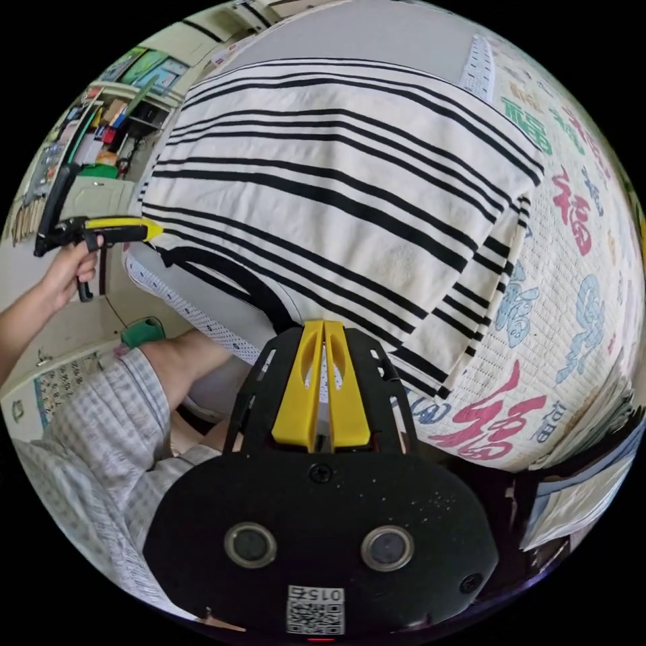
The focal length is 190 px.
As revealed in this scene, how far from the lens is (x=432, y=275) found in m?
0.147

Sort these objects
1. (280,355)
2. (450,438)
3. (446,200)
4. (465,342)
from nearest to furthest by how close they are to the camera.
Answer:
(280,355) → (446,200) → (465,342) → (450,438)

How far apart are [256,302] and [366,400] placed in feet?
0.491

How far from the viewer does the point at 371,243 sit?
0.146 m

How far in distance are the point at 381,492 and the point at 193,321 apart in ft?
0.904

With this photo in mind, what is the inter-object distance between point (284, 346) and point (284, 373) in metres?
0.019

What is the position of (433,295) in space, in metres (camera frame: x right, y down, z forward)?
(0.100, -0.029, 0.152)

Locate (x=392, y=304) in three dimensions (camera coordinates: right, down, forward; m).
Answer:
(0.061, -0.020, 0.158)

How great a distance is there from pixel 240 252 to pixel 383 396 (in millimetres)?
182

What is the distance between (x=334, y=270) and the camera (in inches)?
6.24

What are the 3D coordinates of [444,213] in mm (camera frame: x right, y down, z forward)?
(106, -98, 127)

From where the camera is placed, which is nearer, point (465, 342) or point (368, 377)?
point (368, 377)

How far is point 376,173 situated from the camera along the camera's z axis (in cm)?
12.8

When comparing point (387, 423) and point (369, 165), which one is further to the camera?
point (369, 165)

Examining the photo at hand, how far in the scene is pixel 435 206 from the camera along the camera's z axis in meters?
0.127

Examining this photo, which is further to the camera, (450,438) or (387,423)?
(450,438)

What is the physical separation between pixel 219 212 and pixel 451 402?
1.093ft

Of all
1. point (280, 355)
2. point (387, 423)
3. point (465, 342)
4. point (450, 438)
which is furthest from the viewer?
point (450, 438)

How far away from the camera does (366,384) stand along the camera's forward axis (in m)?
0.077

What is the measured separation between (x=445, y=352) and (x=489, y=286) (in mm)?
78

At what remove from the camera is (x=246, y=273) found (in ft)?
0.586

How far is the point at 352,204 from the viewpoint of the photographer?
5.51 inches

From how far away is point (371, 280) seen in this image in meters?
0.155
